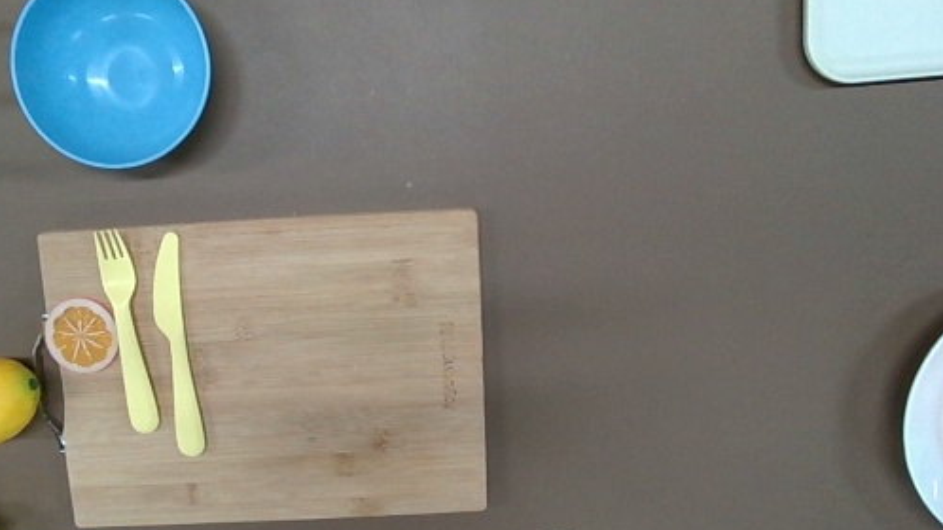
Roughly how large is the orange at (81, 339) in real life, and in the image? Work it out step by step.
Physical span ≈ 5.6 cm
Edges: (81, 300), (81, 371)
Span in the image = 371 - 300 = 71 px
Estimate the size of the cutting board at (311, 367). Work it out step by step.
Physical span ≈ 32.4 cm
Edges: (61, 379), (481, 360)
Span in the image = √((481 - 61)² + (379 - 360)²) = 420 px
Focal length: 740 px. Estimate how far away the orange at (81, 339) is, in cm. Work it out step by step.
Depth = focal length × physical span / span in the image = 740 × 5.6 / 71 = 58.4 cm
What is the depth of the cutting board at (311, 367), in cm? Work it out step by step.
Depth = focal length × physical span / span in the image = 740 × 32.4 / 420 = 57.1 cm
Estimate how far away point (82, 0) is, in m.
0.505
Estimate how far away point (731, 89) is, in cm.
54.1
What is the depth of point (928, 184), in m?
0.549
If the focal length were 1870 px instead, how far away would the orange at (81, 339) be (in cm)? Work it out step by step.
Depth = focal length × physical span / span in the image = 1870 × 5.6 / 71 = 147.5 cm
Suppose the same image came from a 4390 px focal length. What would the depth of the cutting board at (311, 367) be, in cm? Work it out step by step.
Depth = focal length × physical span / span in the image = 4390 × 32.4 / 420 = 338.7 cm
